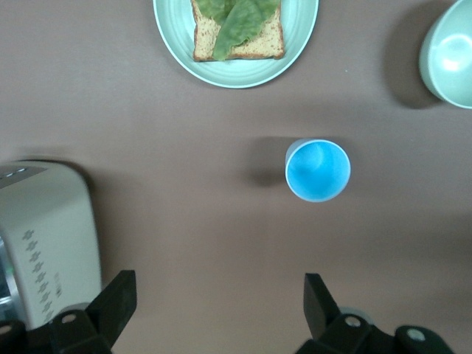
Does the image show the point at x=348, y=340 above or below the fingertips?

below

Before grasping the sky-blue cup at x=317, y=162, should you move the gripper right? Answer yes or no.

yes

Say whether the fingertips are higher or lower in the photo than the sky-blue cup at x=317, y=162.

lower

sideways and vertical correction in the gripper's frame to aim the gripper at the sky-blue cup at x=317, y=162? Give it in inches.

right 5.0 in, up 2.6 in

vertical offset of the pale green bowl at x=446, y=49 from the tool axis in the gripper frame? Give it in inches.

up 8.4 in

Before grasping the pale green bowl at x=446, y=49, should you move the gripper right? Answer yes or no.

yes

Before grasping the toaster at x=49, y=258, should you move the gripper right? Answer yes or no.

no

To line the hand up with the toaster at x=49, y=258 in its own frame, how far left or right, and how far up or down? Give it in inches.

left 8.3 in, down 1.7 in

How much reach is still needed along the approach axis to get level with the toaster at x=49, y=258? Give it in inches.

6.4 in

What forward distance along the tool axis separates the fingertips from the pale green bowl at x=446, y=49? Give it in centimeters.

22.5 cm

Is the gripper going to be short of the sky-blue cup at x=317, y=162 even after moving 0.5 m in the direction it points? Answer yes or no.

no

